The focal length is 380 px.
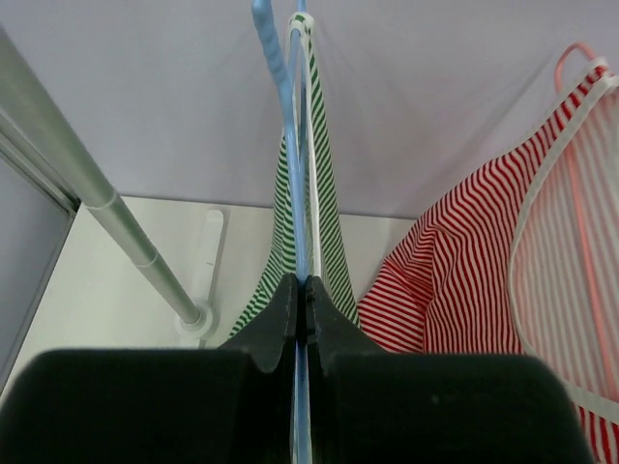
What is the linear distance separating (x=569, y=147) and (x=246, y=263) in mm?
449

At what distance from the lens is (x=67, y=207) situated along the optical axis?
650 millimetres

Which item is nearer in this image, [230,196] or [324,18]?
[324,18]

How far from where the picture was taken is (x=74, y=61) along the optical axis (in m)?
0.40

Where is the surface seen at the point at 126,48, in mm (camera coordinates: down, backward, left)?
(-191, -382, 189)

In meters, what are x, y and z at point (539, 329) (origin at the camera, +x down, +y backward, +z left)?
(0.078, -0.310, -0.190)

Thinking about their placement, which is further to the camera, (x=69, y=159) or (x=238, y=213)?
(x=238, y=213)

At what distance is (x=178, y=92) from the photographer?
429 mm

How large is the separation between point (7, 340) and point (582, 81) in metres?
0.76

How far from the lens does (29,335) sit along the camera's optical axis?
543mm

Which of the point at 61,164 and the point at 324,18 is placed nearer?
the point at 61,164

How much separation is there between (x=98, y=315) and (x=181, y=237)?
168 mm

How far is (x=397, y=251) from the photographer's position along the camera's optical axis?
1.874 ft

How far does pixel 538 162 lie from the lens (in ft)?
1.11

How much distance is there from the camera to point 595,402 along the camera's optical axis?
0.806 ft

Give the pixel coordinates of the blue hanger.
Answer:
[288,104]

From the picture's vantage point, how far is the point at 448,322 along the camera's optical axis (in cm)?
45.3

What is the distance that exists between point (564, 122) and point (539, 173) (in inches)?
1.89
